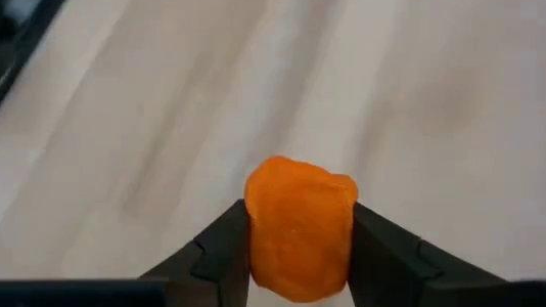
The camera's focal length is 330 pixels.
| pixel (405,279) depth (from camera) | 64 millimeters |
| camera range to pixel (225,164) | 183 millimeters |
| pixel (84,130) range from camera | 191 millimeters |
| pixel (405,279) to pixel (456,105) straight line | 157 millimeters |
